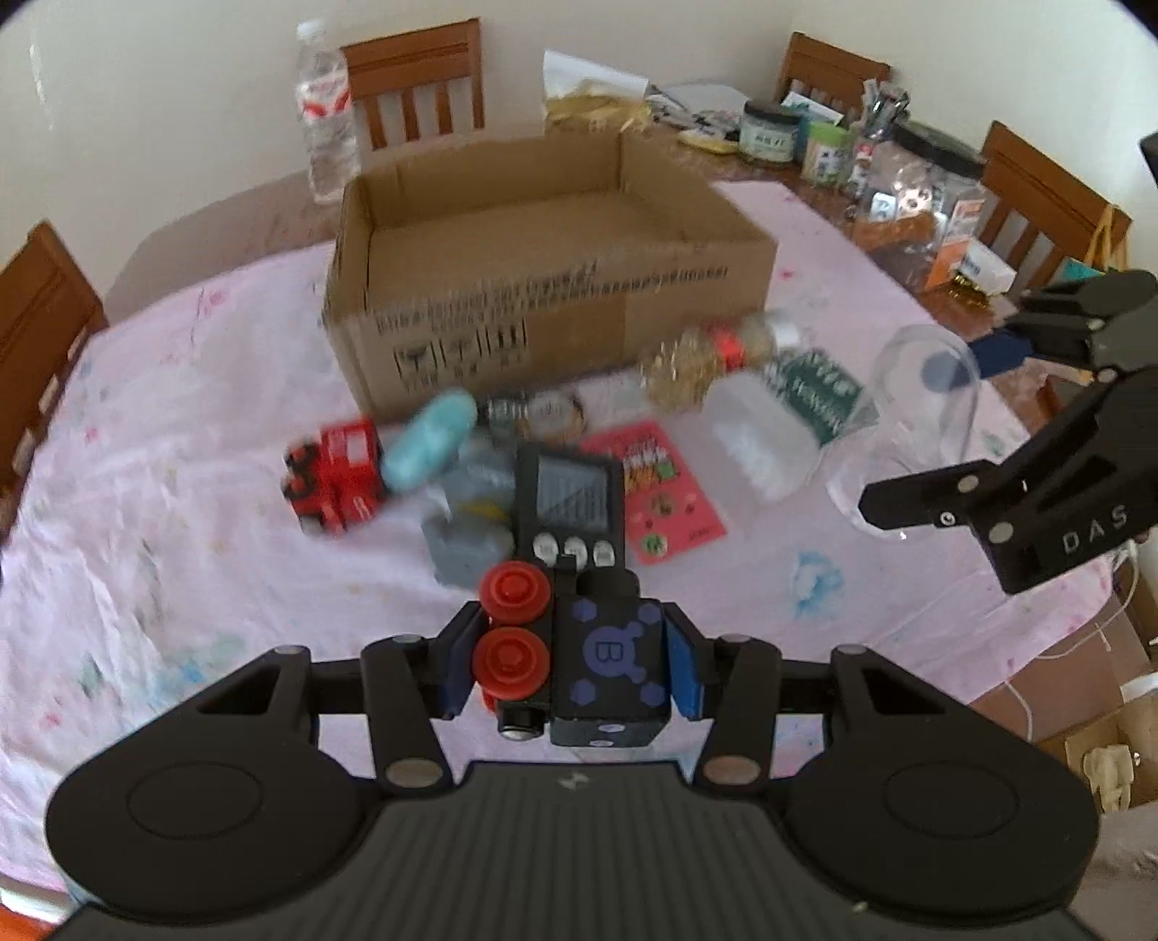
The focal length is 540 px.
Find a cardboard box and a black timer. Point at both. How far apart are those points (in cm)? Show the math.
Cardboard box: at (504, 305), depth ~ 25.3 cm
Black timer: at (569, 494), depth ~ 22.6 cm
Offset across the image ~ 9.7 cm
Depth offset = 25.3 - 22.6 = 2.7 cm
Distance = sqrt(offset across the image**2 + depth offset**2) = sqrt(9.7**2 + 2.7**2) = 10.1 cm
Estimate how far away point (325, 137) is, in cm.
43.4
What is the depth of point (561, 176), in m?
0.429
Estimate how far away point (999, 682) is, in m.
0.193
